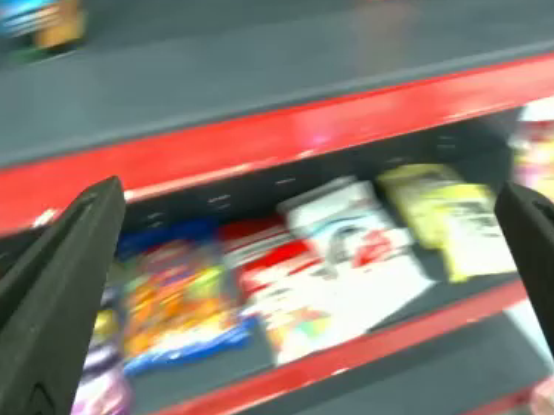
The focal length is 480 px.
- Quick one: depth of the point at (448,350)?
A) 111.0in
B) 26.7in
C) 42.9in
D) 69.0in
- C
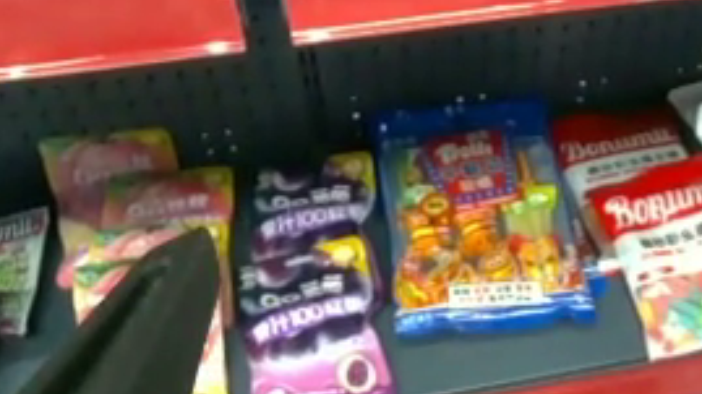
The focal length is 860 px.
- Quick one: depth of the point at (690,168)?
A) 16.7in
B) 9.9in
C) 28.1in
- C
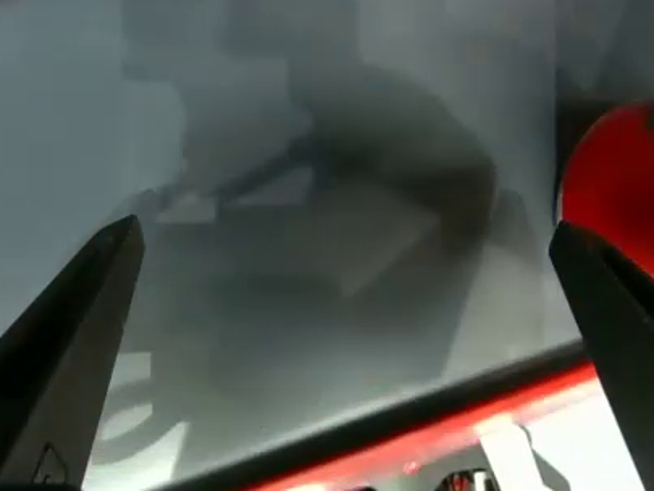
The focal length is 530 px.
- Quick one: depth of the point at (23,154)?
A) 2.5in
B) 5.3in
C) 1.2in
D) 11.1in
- B
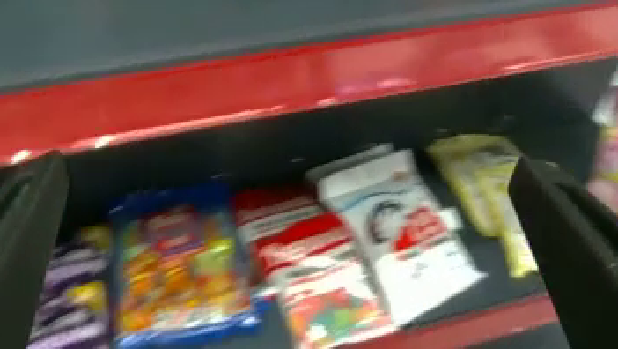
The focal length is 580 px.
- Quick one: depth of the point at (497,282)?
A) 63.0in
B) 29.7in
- B
